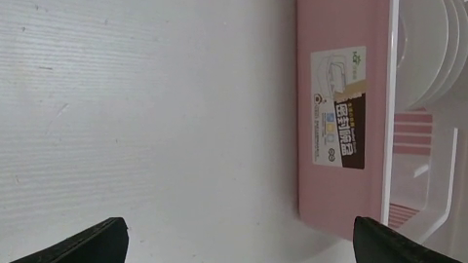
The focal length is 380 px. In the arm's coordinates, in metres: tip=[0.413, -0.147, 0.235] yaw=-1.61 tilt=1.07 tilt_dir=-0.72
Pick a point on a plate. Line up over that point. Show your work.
Plate: at (423, 19)
Where the gripper would land: (32, 180)
Offset right in the picture ≈ 0.362 m
Offset up in the picture ≈ 0.159 m
Picture right, in the arm's axes = (cos(yaw), sin(yaw)) = (cos(-1.61), sin(-1.61)) = (-0.039, -0.999)
Picture up, in the arm's axes = (-sin(yaw), cos(yaw)) = (0.999, -0.039)
Move = offset right × picture right + offset up × picture up = 0.362 × (-0.039, -0.999) + 0.159 × (0.999, -0.039) = (0.145, -0.368) m
New position = tip + move = (0.413, -0.147) + (0.145, -0.368) = (0.558, -0.515) m
Length of the move = √(0.145² + (-0.368)²) = 0.396 m
Lined up before the move (within 0.02 m)? 0.396 ≥ 0.02, so no
